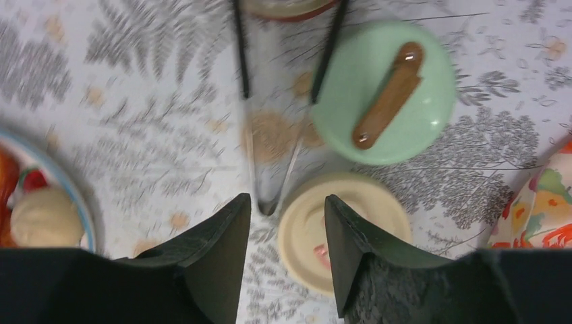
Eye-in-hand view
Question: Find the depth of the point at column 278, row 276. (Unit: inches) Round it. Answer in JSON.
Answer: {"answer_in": 11}

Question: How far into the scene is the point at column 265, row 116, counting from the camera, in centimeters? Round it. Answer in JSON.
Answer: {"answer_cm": 25}

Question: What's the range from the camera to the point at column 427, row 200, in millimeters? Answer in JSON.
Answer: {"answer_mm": 257}

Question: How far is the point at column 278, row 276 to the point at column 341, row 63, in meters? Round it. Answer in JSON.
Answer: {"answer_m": 0.21}

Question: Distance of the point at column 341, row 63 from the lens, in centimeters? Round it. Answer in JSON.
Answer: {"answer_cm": 21}

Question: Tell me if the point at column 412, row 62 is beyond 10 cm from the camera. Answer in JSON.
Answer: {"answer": true}

